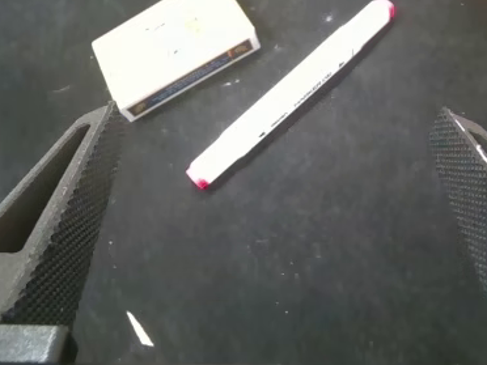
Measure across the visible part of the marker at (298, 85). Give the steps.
Real span ≈ 15.0 cm
Opposite edges: (192, 180), (390, 3)
Span in the image = √((390 - 192)² + (180 - 3)²) = 266 px
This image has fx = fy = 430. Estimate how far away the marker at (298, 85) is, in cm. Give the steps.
Depth = focal length · real span / span in the image = 430 · 15.0 / 266 = 24.2 cm
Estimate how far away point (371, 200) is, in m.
0.212
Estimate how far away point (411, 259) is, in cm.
19.7
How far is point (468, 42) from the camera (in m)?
0.231
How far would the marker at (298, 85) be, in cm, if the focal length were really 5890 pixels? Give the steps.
Depth = focal length · real span / span in the image = 5890 · 15.0 / 266 = 332.1 cm
